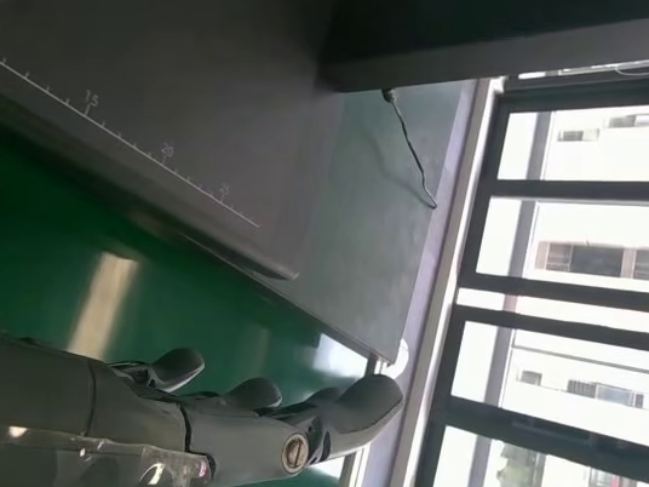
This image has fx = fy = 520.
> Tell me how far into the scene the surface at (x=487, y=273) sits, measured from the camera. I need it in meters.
2.899 meters.
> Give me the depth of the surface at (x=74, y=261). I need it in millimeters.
289 millimeters.
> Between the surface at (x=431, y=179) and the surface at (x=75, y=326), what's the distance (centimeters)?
48.7 centimeters.
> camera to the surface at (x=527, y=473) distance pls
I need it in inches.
97.5 inches.
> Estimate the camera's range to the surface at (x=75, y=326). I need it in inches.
11.6 inches.
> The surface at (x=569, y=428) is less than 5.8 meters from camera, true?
Yes.
